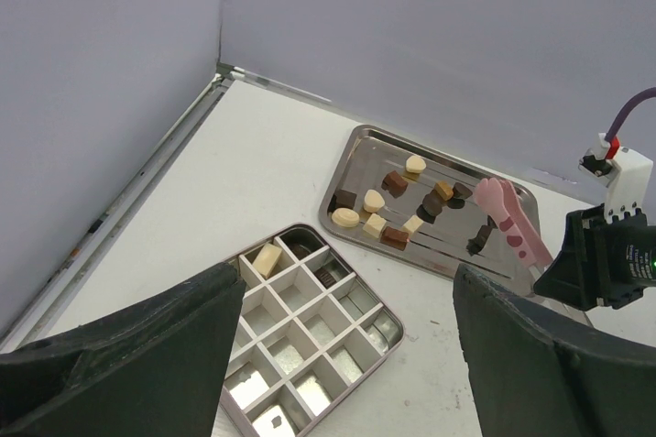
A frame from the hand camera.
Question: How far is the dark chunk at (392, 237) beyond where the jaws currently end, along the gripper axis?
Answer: Approximately 257 millimetres.

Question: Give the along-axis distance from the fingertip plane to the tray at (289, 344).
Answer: Approximately 84 millimetres.

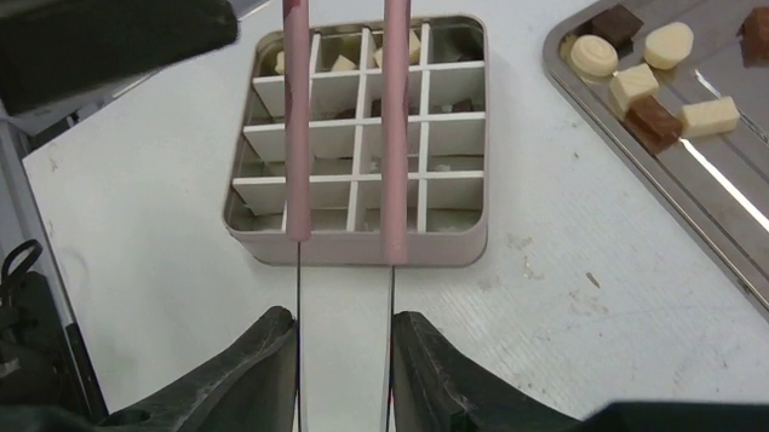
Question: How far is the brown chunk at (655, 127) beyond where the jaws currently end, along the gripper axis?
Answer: Approximately 227 millimetres.

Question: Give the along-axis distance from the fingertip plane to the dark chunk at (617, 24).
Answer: Approximately 321 millimetres.

